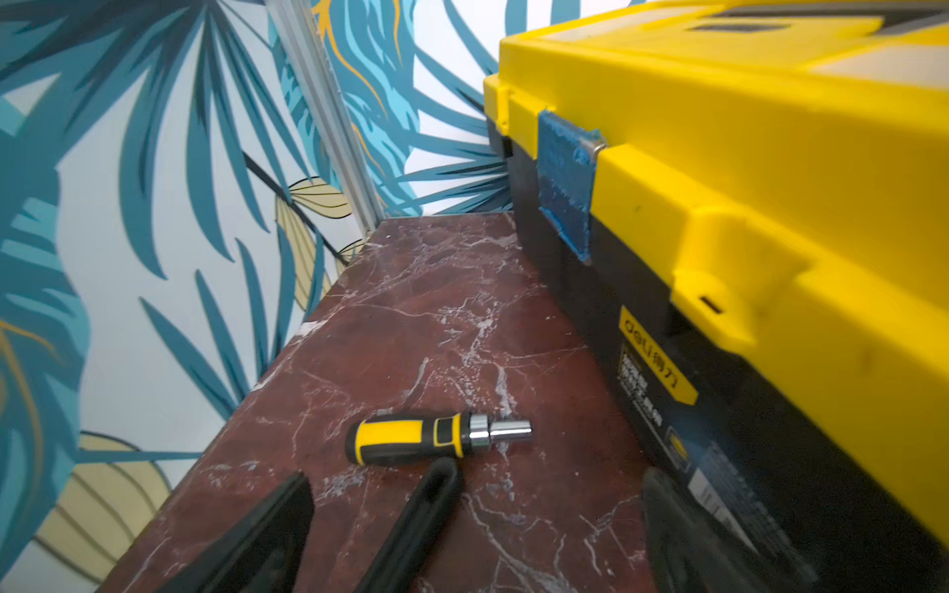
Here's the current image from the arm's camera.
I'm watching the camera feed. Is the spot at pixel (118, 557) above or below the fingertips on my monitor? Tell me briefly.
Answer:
The spot at pixel (118, 557) appears below the fingertips in the picture.
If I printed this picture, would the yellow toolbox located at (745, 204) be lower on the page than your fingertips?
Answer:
No.
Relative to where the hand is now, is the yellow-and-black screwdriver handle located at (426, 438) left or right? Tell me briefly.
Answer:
That's left.
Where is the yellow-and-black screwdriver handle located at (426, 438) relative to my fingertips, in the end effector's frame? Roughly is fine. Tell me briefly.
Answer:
You'd move 3cm to the left, 8cm down and 8cm forward.
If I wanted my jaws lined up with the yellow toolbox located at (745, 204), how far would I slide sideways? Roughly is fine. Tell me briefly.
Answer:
Should be 7cm to the right.
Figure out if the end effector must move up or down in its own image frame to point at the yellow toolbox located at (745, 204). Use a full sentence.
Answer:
Head up to aim at the yellow toolbox located at (745, 204).
